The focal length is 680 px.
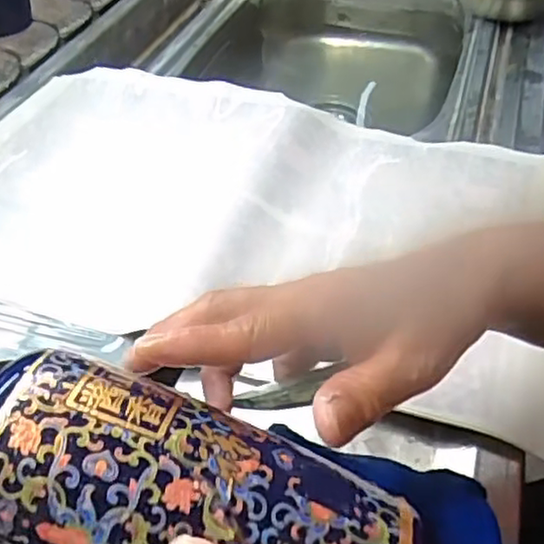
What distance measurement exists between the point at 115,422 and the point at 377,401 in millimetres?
98

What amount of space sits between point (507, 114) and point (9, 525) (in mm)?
552

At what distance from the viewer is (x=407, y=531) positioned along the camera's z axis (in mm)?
239

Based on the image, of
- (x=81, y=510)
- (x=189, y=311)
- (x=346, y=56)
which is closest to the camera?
(x=81, y=510)

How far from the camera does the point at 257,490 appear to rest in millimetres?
231

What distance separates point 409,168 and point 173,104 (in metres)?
0.236

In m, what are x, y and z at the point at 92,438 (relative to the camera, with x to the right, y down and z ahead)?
(-0.061, 0.056, 0.230)

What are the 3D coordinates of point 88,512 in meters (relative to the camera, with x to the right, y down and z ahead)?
(-0.060, 0.078, 0.221)

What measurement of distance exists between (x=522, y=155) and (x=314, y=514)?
1.391 ft

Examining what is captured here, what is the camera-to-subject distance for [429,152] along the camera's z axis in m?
0.576

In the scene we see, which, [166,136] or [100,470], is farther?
[166,136]

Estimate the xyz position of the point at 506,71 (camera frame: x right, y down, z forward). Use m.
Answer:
(0.231, -0.200, 0.682)

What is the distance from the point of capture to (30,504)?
22.2 cm

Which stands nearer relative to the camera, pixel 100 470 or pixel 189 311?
pixel 100 470

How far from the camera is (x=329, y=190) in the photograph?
1.783 feet

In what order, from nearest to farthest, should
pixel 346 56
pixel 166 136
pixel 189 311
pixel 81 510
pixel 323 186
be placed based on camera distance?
pixel 81 510
pixel 189 311
pixel 323 186
pixel 166 136
pixel 346 56

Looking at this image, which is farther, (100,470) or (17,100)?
(17,100)

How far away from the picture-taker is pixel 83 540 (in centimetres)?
22.0

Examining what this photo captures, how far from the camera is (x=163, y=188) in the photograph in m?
0.573

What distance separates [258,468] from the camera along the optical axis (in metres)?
0.237

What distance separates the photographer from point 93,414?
0.772ft

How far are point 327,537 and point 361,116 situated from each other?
631mm

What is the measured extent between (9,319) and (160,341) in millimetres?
247
